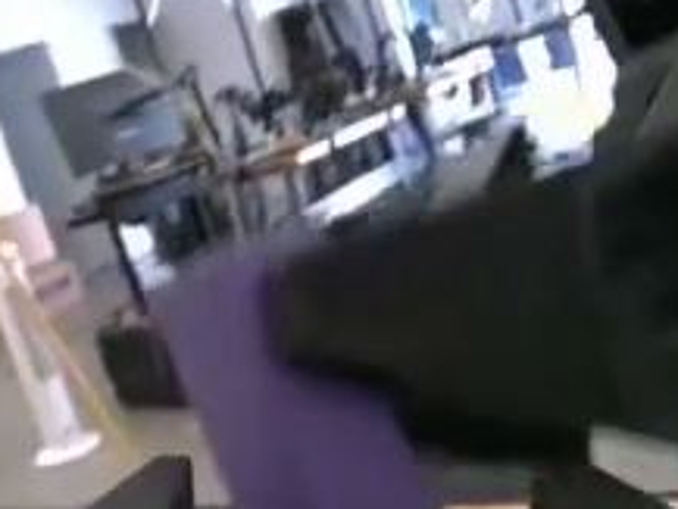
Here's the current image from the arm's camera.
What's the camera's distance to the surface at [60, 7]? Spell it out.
Five hundred twenty-seven centimetres
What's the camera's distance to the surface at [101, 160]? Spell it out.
Four hundred sixteen centimetres
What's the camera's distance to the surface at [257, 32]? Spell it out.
Five hundred centimetres
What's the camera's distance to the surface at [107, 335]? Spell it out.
Four hundred eighteen centimetres
